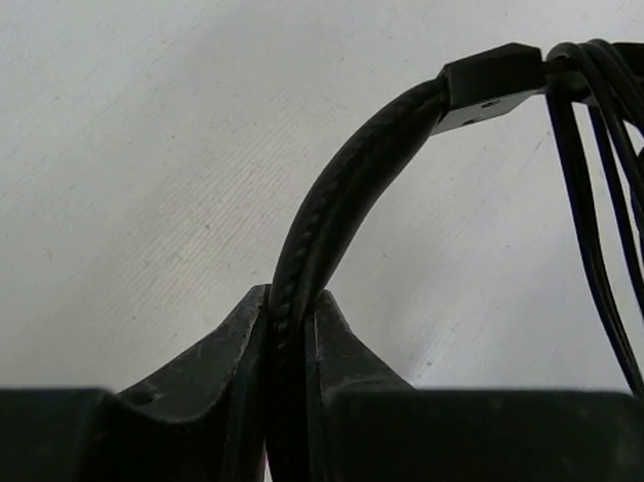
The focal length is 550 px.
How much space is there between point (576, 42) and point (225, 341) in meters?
0.404

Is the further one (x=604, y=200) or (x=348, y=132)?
(x=604, y=200)

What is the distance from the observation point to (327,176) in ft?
0.414

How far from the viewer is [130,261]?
310 mm

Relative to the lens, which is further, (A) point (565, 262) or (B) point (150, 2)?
(A) point (565, 262)

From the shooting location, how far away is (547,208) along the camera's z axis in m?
0.375

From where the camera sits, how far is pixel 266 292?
129mm

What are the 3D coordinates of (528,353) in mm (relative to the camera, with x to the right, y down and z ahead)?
(134, 73, 353)

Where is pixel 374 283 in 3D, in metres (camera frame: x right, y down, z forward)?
(0.033, 0.026, 0.339)

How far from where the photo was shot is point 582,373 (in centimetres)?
35.9

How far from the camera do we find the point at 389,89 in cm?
36.4

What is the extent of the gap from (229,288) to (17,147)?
146 millimetres

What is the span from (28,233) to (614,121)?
29.0cm

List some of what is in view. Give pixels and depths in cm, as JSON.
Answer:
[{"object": "slider block", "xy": [489, 76], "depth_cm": 13.2}]

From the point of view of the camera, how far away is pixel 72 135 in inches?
12.36

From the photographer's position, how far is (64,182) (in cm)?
30.9

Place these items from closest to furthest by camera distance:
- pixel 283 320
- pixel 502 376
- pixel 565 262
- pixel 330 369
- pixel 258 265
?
pixel 330 369
pixel 283 320
pixel 258 265
pixel 502 376
pixel 565 262

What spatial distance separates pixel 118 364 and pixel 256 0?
24.3 cm
